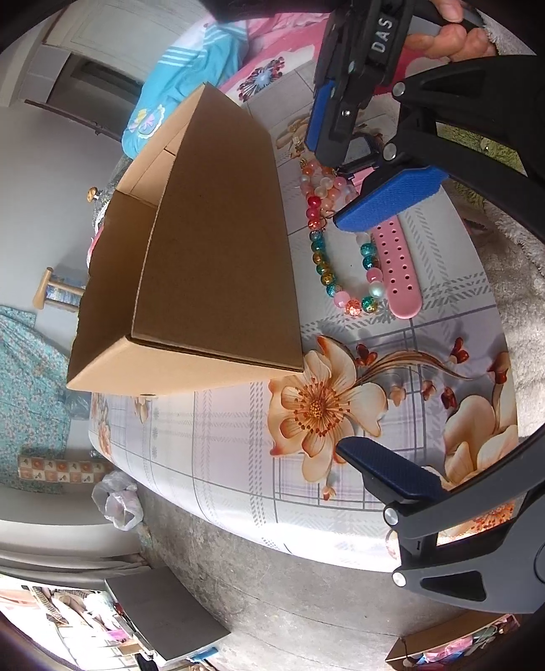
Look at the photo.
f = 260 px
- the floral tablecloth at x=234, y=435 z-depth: 18.9 cm
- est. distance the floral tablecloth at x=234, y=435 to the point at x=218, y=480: 4.7 cm
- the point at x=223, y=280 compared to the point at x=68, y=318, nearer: the point at x=223, y=280
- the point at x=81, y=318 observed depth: 23.8 cm
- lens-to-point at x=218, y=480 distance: 18.9 cm
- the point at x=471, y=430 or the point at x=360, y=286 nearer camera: the point at x=471, y=430
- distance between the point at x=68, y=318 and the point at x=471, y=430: 229.2 cm
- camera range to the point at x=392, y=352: 13.1 cm
